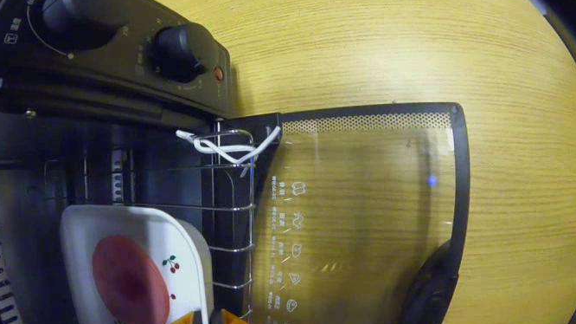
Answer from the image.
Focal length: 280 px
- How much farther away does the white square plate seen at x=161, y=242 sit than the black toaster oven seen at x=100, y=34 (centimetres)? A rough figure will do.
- 6 cm
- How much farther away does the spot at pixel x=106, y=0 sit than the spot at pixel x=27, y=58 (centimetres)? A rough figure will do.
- 2 cm
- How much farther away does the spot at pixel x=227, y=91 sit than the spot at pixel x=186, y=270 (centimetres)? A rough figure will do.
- 5 cm
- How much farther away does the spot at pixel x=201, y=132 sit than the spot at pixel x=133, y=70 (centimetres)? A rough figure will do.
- 6 cm
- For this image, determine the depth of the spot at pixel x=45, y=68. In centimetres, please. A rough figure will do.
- 7 cm
